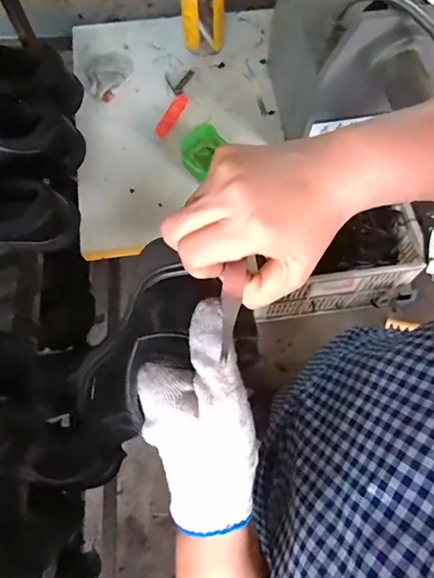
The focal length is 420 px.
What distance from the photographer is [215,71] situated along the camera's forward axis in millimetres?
892

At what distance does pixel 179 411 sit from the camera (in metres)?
0.241

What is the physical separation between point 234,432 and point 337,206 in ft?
0.487

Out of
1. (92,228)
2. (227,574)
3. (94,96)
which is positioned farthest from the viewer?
(94,96)

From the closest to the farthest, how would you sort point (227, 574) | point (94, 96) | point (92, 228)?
1. point (227, 574)
2. point (92, 228)
3. point (94, 96)

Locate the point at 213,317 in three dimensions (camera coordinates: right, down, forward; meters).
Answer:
(-0.002, 0.017, 0.254)

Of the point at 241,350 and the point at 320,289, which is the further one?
the point at 320,289

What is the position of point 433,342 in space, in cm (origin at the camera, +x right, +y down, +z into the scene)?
(13.5, 3.3, 26.3)

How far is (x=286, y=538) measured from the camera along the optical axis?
0.266m

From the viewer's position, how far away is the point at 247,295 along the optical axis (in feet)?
0.849

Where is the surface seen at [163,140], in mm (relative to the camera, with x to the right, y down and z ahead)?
(-106, -291, 819)

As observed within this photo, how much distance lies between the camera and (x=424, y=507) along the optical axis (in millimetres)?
208

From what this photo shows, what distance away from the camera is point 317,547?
0.238m

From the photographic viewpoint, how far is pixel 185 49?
905mm

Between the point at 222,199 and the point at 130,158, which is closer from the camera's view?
the point at 222,199

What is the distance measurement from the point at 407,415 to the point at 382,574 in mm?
79

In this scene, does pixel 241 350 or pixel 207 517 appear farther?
pixel 241 350

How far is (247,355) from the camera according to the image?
0.287 meters

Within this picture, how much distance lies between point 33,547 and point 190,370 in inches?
17.58

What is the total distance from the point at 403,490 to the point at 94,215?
68.9 centimetres

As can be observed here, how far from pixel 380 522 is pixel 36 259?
588mm

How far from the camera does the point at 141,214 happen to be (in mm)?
783

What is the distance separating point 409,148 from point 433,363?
0.146 meters
